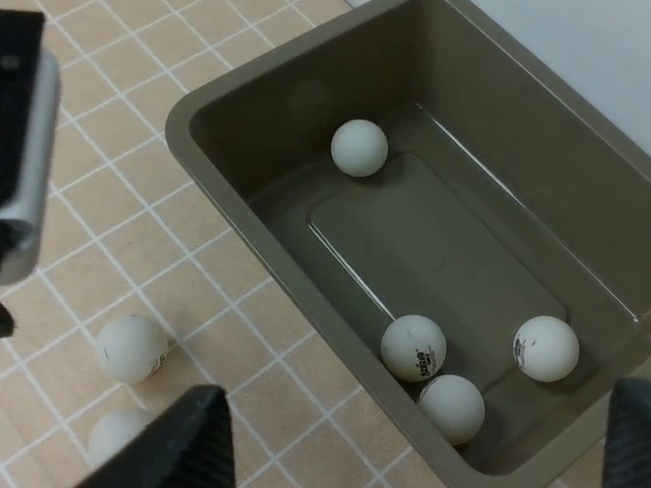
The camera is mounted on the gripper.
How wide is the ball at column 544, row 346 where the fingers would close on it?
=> 0.039 m
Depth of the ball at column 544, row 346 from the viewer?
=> 0.476 m
